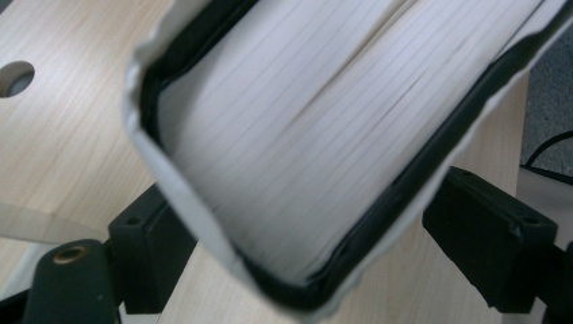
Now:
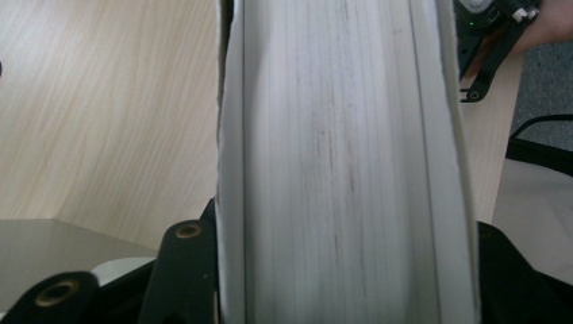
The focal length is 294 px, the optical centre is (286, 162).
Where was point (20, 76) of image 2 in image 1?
[50, 82]
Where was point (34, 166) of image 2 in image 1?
[44, 162]
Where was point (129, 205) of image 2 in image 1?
[129, 203]
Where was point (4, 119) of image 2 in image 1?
[26, 118]
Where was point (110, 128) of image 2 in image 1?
[122, 129]
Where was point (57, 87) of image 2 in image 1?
[80, 91]
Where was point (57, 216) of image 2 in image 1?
[56, 211]
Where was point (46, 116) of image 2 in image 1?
[65, 117]
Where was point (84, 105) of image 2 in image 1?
[102, 108]
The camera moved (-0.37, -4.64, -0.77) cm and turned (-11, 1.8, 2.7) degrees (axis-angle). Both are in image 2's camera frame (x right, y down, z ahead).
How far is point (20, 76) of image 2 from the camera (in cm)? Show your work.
In image 1: (50, 82)
Lens distortion: small
Corrected for the turn = (50, 82) rotated by (11, -1.8, -2.7) degrees = (11, 27)
Parallax in y = 27 − 76 = -49 px
Pixels from centre = 27 − 162 = -135 px
Depth = (focal length × move down − pixels from centre × move ahead) ÷ parallax = (294 × (-4.64) − (-135) × (-0.77)) ÷ (-49) = (-1364.16 − 103.95) ÷ (-49) = -1468.11 ÷ (-49) = 30.0 cm
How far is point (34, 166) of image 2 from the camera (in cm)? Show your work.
In image 1: (44, 162)
Lens distortion: small
Corrected for the turn = (44, 162) rotated by (11, -1.8, -2.7) degrees = (23, 116)
Parallax in y = 116 − 166 = -50 px
Pixels from centre = 116 − 162 = -46 px
Depth = (focal length × move down − pixels from centre × move ahead) ÷ parallax = (294 × (-4.64) − (-46) × (-0.77)) ÷ (-50) = (-1364.16 − 35.42) ÷ (-50) = -1399.58 ÷ (-50) = 28.0 cm
